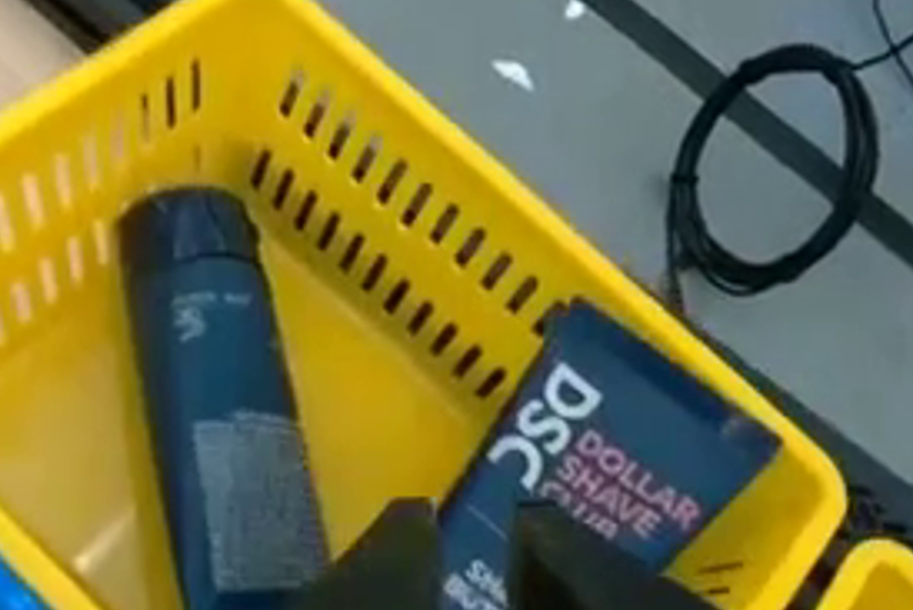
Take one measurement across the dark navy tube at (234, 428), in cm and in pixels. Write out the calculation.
True span: about 2.7 cm
Endpoints: (150, 444), (294, 417)
Span in the image = sqrt((294 - 150)^2 + (444 - 417)^2) = 147 px
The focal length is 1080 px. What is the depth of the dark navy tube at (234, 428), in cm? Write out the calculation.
Distance = focal length * true span / span in the image = 1080 * 2.7 / 147 = 19.8 cm
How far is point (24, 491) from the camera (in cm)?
21.1
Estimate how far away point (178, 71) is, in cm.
20.5
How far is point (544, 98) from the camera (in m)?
1.42
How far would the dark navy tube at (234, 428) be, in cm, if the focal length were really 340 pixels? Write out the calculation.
Distance = focal length * true span / span in the image = 340 * 2.7 / 147 = 6.2 cm
